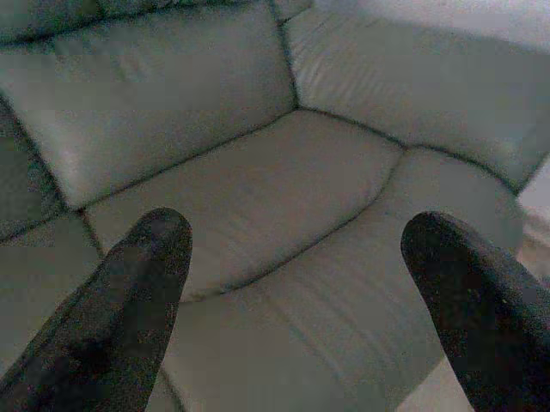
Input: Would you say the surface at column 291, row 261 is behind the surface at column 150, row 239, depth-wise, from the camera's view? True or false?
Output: true
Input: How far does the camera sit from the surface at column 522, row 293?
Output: 6.2 centimeters.
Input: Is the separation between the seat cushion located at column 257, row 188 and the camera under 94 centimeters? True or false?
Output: true
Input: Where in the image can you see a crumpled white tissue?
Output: I can't tell, because I don't see any crumpled white tissue.
